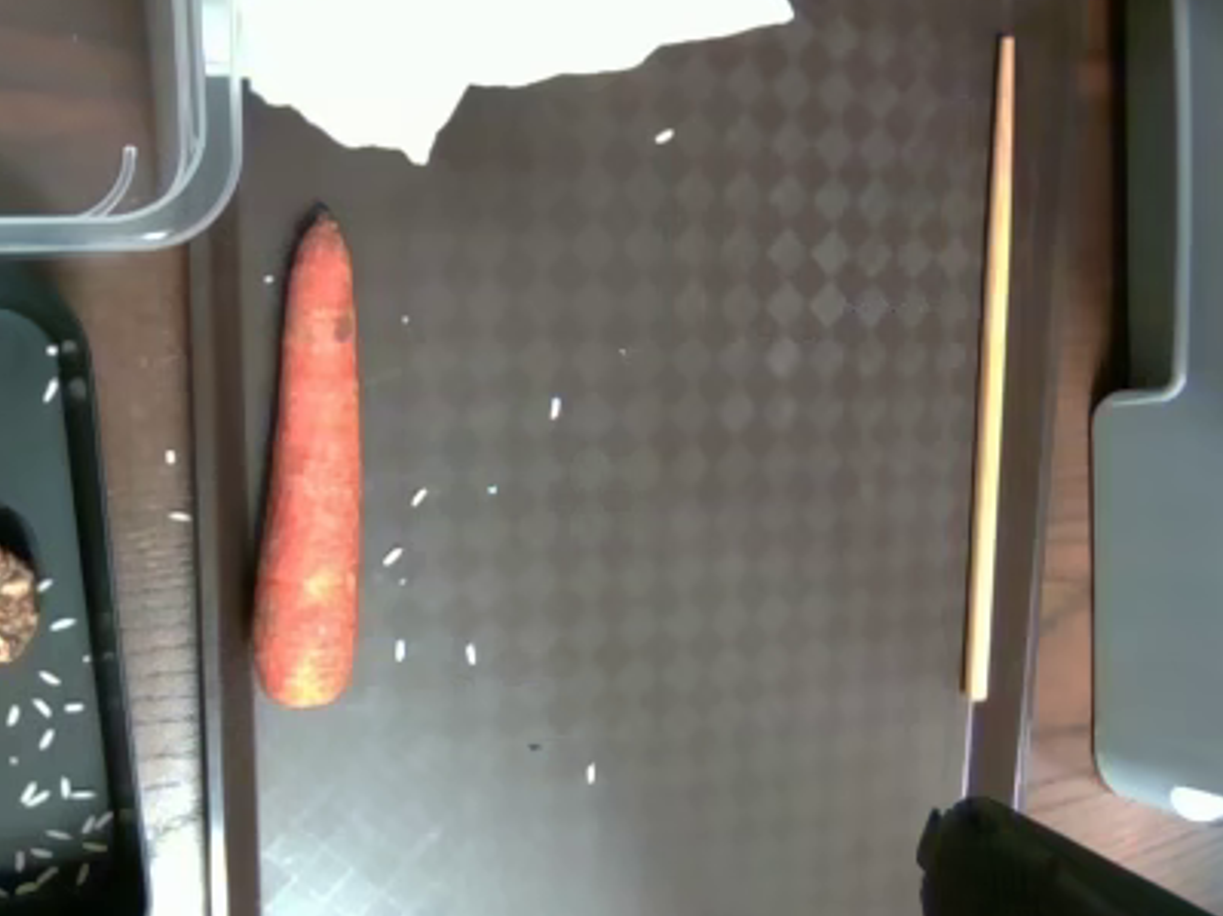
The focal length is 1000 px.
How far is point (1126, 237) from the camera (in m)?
0.376
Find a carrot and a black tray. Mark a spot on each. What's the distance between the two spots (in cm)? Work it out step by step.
Carrot: at (311, 546), depth ≈ 27.6 cm
Black tray: at (568, 840), depth ≈ 33.6 cm
Difference in the image plane ≈ 12.8 cm
Depth difference = 33.6 - 27.6 = 6.0 cm
Distance = sqrt(difference in the image plane^2 + depth difference^2) = sqrt(12.8^2 + 6.0^2) = 14.1 cm
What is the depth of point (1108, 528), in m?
0.388
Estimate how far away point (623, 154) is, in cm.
31.2
